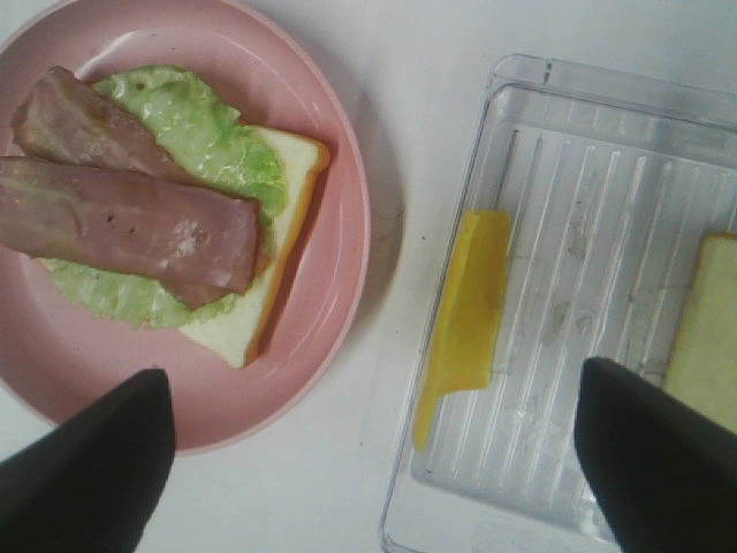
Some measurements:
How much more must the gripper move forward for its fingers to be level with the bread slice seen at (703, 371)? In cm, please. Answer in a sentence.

Along where the gripper points, the separation between its tips and the bread slice seen at (703, 371) is 10.3 cm.

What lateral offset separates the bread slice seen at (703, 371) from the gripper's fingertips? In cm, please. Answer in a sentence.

The left/right gap between the gripper fingers and the bread slice seen at (703, 371) measures 14.0 cm to the right.

